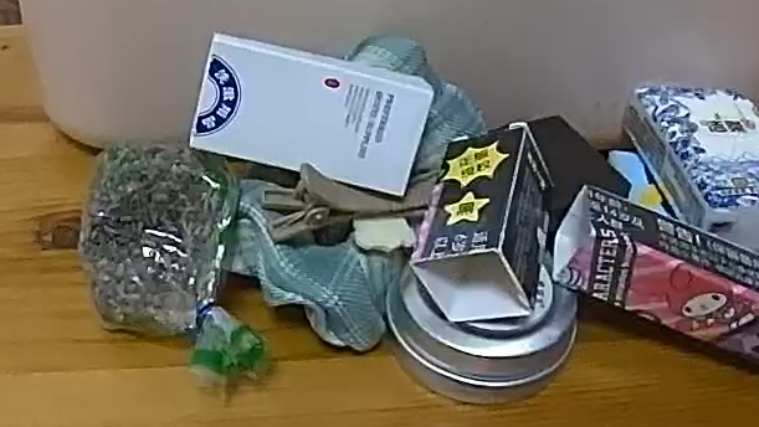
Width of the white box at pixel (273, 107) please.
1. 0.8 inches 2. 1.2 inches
2
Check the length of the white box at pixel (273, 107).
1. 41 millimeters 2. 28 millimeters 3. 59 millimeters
3
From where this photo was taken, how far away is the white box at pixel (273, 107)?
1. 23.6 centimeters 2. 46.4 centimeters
1
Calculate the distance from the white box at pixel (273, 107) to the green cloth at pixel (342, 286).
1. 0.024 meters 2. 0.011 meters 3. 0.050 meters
3
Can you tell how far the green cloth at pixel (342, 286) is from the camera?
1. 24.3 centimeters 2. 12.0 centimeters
1
